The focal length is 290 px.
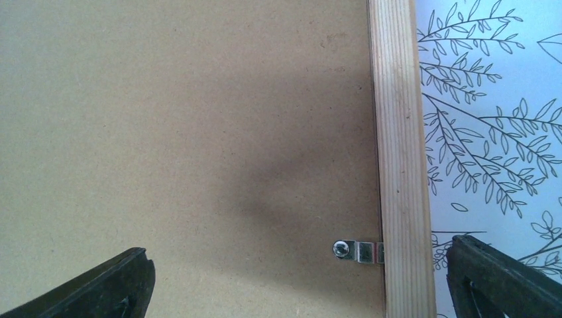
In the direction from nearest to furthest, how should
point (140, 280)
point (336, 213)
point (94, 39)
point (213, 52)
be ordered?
point (140, 280)
point (336, 213)
point (213, 52)
point (94, 39)

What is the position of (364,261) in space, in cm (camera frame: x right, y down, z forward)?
(3.3, 4.0, 11.4)

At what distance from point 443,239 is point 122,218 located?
15.9 centimetres

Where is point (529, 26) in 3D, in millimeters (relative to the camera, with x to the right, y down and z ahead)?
(90, -50, 103)

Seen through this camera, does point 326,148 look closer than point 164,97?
Yes

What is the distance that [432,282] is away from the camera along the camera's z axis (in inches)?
3.67

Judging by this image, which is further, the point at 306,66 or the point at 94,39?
the point at 94,39

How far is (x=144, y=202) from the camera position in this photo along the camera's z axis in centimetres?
15.2

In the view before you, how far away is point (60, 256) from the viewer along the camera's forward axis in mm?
174

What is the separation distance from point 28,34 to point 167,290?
20.5 centimetres

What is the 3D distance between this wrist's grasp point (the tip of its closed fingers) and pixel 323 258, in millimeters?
31

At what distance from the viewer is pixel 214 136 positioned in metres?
0.141

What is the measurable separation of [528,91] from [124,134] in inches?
7.42

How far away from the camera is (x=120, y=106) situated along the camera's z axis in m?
0.163

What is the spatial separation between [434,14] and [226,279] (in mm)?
146

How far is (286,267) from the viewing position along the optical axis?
4.92 inches

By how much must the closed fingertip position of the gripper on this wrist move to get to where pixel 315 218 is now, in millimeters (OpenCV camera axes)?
(13, -9, 28)

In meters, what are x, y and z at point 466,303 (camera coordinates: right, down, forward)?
(0.055, 0.042, 0.084)

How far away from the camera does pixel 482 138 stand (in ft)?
0.348

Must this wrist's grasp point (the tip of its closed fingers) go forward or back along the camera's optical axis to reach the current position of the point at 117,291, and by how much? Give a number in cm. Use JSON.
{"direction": "back", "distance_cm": 2.2}

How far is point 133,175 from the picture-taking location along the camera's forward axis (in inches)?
6.17

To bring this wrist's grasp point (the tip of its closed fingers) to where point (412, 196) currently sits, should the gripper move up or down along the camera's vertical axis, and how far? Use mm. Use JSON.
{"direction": "up", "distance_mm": 22}

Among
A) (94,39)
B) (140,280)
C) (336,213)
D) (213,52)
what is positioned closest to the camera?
(140,280)

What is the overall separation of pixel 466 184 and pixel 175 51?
151mm

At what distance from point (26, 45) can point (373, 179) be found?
9.84 inches

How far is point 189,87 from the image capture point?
0.148 metres

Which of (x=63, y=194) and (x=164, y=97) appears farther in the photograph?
(x=63, y=194)
